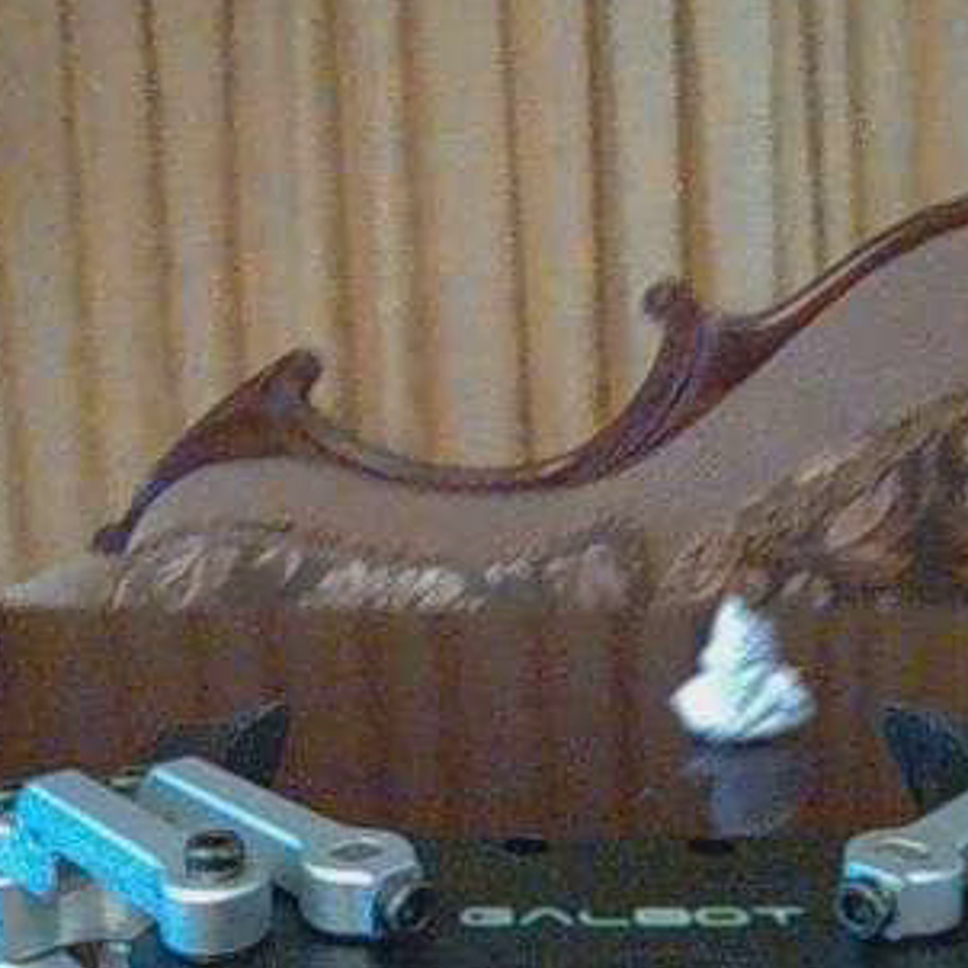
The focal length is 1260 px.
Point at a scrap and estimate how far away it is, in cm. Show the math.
Position in the image: (742, 674)
Edges: (674, 712), (780, 653)
Size in the image = √((780 - 674)² + (712 - 653)²) = 121 px
Physical size ≈ 4.5 cm
Distance from the camera = focal length · physical size / size in the image = 1260 · 4.5 / 121 = 46.9 cm
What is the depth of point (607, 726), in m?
0.47
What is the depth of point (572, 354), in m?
2.34
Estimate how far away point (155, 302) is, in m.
2.50
